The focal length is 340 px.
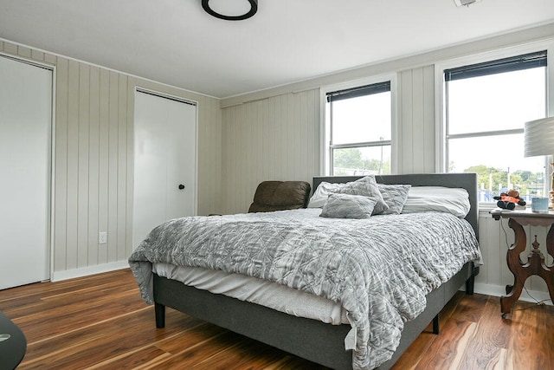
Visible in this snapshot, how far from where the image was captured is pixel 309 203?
3680 mm

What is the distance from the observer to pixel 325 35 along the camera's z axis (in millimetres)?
3057

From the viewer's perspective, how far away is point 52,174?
3482 mm

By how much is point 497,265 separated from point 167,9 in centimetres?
348

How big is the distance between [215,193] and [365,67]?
9.13 feet

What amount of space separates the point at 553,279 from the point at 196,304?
250 centimetres

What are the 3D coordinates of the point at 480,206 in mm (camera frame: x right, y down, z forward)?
(1863, 198, 3119)

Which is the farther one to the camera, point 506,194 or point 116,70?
point 116,70

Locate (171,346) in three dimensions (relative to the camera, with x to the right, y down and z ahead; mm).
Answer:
(-622, 952, 2018)

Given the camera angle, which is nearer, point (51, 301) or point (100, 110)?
point (51, 301)

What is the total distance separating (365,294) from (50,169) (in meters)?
3.48

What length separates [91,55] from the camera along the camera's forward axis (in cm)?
353

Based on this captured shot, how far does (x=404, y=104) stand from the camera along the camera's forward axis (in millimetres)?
3553

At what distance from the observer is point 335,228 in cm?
174

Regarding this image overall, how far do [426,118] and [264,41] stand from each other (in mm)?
1761

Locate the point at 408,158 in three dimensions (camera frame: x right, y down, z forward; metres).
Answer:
(1.35, -0.28, 3.52)

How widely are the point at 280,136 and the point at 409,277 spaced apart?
3.19 meters

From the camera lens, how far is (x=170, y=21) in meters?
2.80

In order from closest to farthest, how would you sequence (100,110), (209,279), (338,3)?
(209,279) → (338,3) → (100,110)

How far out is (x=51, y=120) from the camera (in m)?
3.50

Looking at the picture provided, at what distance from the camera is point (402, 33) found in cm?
300

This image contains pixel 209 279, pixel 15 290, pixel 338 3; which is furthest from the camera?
pixel 15 290

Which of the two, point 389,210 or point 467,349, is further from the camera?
point 389,210
